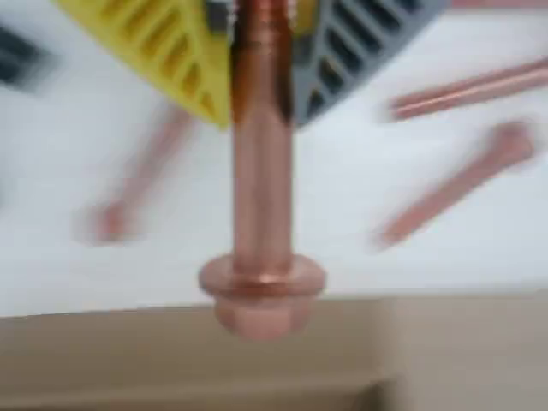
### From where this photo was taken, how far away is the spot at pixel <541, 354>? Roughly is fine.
Approximately 0.23 m

